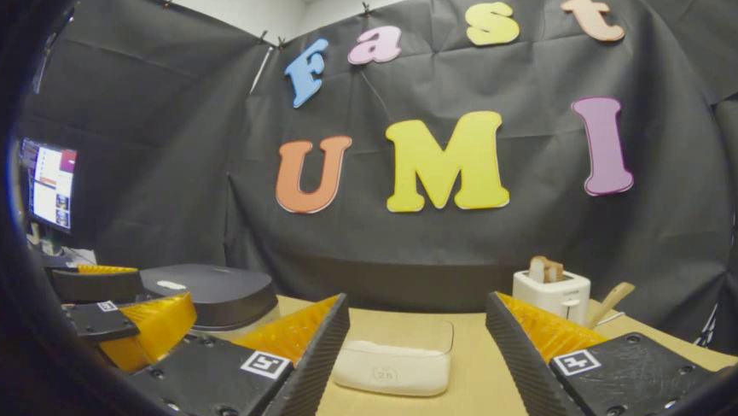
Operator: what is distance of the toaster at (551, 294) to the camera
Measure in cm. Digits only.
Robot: 43.4
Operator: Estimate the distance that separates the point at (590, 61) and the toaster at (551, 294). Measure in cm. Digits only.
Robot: 80.3
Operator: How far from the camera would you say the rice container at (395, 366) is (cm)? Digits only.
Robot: 38.0
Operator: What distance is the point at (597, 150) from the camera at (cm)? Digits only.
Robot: 56.3
